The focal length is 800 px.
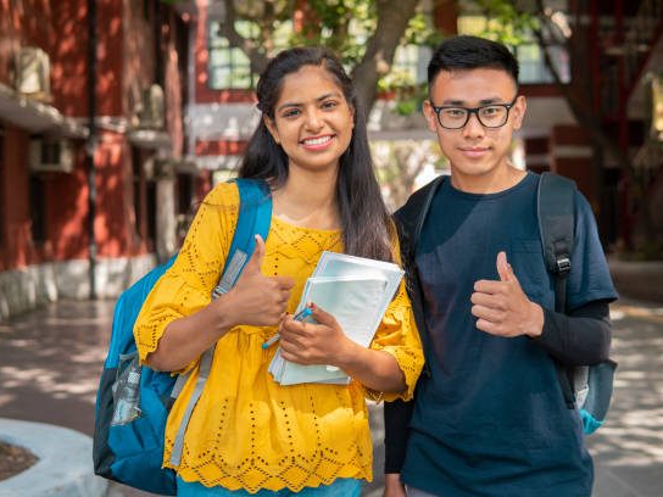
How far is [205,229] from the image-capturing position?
6.73ft

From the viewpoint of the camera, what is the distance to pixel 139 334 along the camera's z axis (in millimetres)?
1998

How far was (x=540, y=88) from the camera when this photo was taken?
26188 mm

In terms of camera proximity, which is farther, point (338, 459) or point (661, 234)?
point (661, 234)

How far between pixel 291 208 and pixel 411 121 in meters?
20.2

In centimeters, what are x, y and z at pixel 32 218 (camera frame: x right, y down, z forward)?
(-578, -58, 1546)

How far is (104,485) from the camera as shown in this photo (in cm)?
403

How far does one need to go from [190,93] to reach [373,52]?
2036 centimetres

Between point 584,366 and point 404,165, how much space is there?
3949 cm

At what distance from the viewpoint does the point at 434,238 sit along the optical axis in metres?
2.23

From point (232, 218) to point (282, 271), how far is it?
0.19 meters

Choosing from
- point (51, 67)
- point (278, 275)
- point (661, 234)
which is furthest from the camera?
point (661, 234)

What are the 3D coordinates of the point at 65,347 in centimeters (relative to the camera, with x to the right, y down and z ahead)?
(-327, 122, 981)

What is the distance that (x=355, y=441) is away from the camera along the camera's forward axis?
2111 millimetres

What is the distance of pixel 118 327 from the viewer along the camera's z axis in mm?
2191

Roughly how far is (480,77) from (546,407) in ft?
2.97

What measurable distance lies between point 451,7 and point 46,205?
13431 mm

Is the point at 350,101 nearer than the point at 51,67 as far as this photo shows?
Yes

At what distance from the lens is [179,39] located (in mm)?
25499

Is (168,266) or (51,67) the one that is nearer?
(168,266)

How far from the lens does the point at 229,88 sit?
86.0ft

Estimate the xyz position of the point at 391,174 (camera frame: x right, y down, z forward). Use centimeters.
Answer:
(362, -442, 4778)

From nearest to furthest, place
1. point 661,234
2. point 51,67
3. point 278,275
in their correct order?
1. point 278,275
2. point 51,67
3. point 661,234
